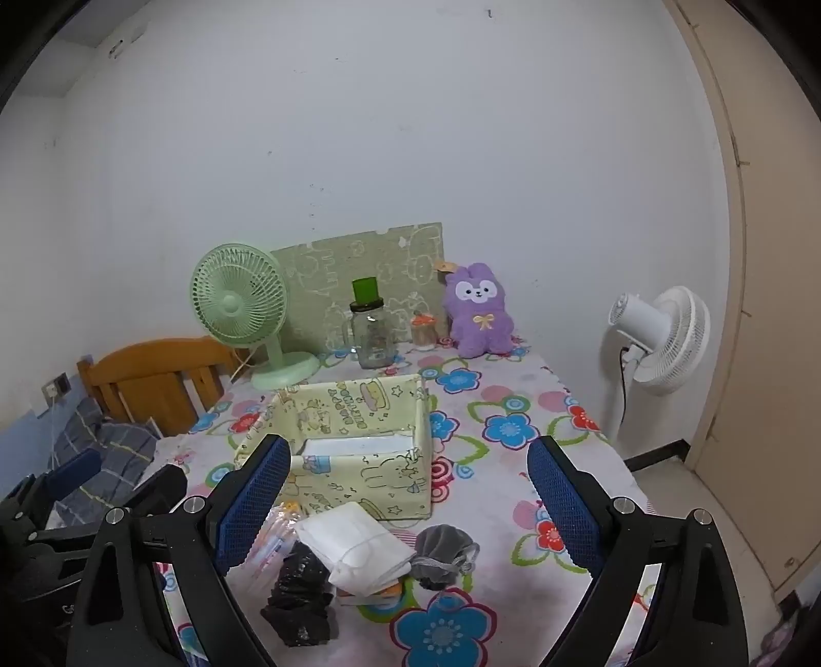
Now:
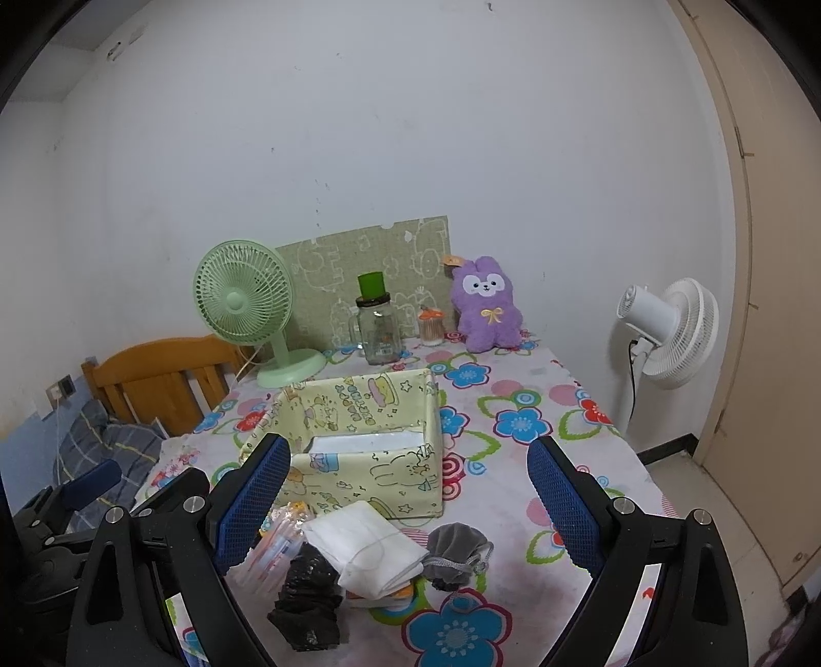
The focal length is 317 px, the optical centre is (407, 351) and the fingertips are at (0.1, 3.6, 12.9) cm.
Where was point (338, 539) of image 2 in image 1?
[329, 538]
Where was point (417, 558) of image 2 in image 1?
[405, 558]
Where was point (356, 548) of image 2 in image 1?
[346, 547]
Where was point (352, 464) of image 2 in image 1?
[343, 466]
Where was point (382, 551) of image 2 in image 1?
[370, 551]
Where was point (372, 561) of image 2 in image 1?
[361, 560]
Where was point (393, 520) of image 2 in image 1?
[383, 521]
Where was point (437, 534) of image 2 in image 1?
[425, 535]
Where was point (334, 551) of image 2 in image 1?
[325, 550]
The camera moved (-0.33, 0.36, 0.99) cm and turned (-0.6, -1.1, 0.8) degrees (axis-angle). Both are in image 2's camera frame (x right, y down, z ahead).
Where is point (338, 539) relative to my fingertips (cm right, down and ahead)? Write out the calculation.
Match in image 1: (329, 538)
Lens distortion: too large to triangulate
Estimated depth ~ 21.1 cm
Right of the camera ~ -5.4 cm
Down from the camera ~ 14.6 cm
Offset = (right, down, depth) - fingertips = (-5.4, 14.6, 21.1) - (0.1, 3.6, 12.9) = (-5.5, 11.0, 8.2) cm
Is that point where the fingertips would close? no
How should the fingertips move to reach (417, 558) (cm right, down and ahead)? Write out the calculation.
Match in image 1: (405, 558)
Lens distortion: too large to triangulate
Estimated depth ~ 21.1 cm
Right of the camera ~ 0.8 cm
Down from the camera ~ 16.3 cm
Offset = (right, down, depth) - fingertips = (0.8, 16.3, 21.1) - (0.1, 3.6, 12.9) = (0.7, 12.7, 8.2) cm
Is that point where the fingertips would close? no
